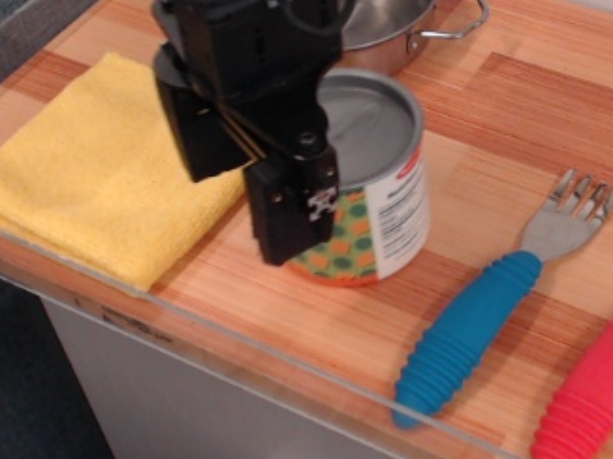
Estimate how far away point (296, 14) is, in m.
0.363
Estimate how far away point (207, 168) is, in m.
0.433
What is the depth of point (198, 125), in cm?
41.8
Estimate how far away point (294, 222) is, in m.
0.394
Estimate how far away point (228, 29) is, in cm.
34.9
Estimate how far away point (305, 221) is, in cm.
39.7
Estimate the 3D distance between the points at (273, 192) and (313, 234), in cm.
4.2
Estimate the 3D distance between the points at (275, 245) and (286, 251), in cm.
1.4
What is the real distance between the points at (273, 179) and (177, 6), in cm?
6.2
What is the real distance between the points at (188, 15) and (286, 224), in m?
0.080
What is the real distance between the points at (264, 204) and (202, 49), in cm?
5.3
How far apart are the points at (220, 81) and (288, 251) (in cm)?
7.0
